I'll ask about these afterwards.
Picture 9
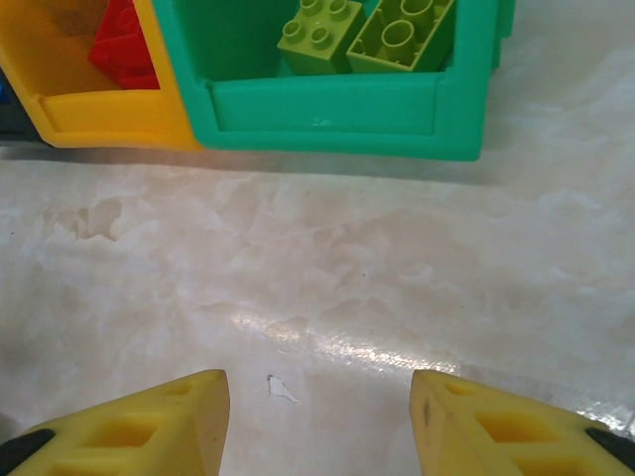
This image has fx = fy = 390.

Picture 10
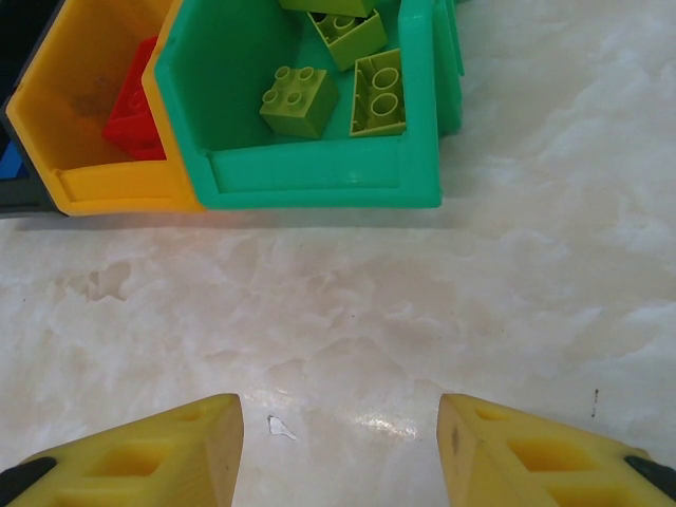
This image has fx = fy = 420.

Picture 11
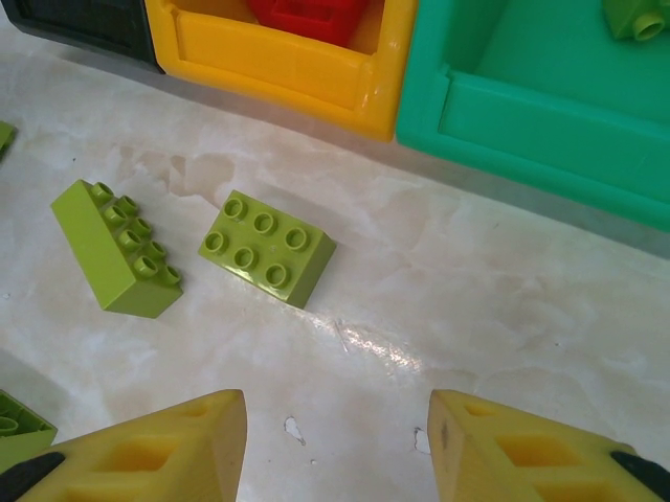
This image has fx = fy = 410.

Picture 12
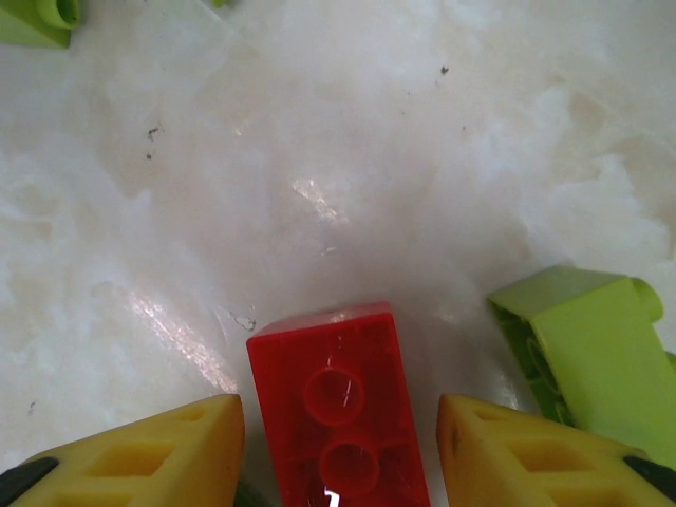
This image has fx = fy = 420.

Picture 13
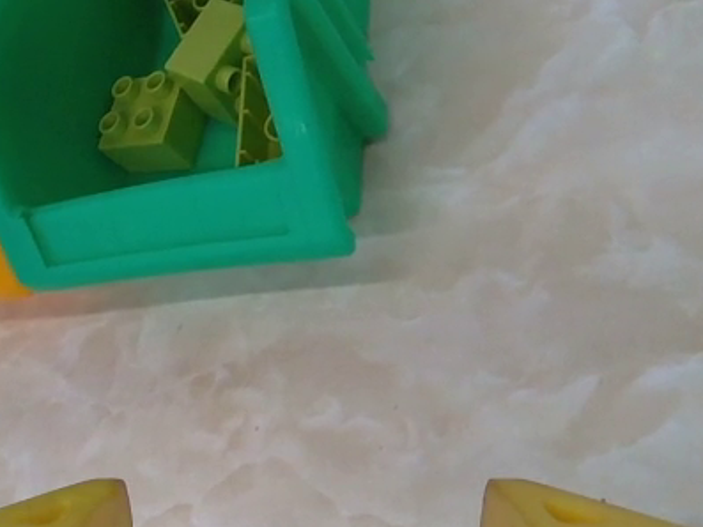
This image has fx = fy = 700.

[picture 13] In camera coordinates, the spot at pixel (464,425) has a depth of 18 centimetres.
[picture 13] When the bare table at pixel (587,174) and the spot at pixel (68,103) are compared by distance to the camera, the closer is the bare table at pixel (587,174).
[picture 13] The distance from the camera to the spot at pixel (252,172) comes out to 19 centimetres.
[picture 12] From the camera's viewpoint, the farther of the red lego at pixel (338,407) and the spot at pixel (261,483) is the spot at pixel (261,483).
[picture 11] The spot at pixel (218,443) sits 7 centimetres from the camera.
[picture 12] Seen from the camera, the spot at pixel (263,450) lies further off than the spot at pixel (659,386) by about 4 centimetres.
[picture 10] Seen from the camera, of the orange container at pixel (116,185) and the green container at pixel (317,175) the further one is the orange container.
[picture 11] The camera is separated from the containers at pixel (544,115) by 12 centimetres.
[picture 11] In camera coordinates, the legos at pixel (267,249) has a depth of 17 centimetres.
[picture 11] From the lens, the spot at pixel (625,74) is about 16 centimetres away.
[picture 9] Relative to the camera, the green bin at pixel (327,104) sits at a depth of 14 centimetres.
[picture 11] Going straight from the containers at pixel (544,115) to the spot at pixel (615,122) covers 2 centimetres.
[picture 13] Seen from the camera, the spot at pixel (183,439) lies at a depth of 22 centimetres.
